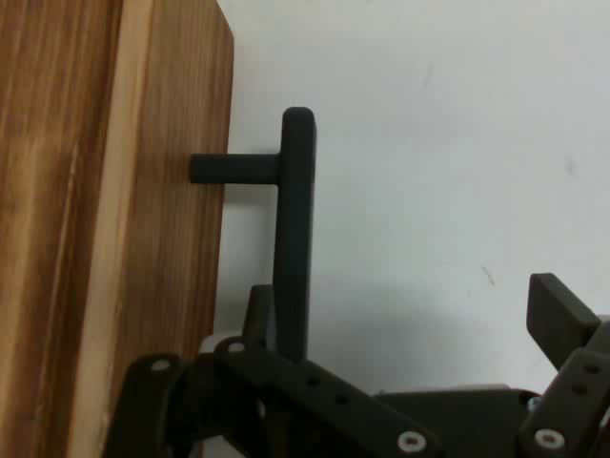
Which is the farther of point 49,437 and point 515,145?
point 515,145

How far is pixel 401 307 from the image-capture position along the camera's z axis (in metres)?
0.271

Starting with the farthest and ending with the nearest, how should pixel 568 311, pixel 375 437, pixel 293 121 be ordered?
pixel 293 121 → pixel 568 311 → pixel 375 437

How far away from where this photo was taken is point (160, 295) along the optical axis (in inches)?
8.10

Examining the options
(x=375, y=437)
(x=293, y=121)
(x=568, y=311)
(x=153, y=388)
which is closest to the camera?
(x=375, y=437)

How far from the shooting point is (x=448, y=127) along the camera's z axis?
0.940ft

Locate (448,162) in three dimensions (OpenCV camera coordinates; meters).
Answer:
(0.070, -0.032, 0.283)

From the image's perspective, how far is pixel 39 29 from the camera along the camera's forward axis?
0.188 m

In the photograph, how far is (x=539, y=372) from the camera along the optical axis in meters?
0.259

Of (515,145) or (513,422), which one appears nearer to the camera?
(513,422)

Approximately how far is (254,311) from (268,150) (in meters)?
0.146

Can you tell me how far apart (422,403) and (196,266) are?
0.151m

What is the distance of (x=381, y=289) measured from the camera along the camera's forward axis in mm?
274

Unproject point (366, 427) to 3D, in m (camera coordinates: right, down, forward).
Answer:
(0.010, 0.034, 0.098)

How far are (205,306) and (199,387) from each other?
13.2 centimetres

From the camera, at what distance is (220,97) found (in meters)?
0.280

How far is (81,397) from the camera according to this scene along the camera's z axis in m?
0.168

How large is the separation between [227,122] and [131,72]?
10.8cm

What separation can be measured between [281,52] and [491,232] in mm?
142

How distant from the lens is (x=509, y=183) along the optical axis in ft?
0.910

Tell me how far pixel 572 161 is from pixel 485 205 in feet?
0.149

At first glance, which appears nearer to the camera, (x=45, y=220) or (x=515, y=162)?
(x=45, y=220)

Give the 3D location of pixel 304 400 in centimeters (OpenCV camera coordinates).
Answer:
(0.0, 3.2, 10.8)
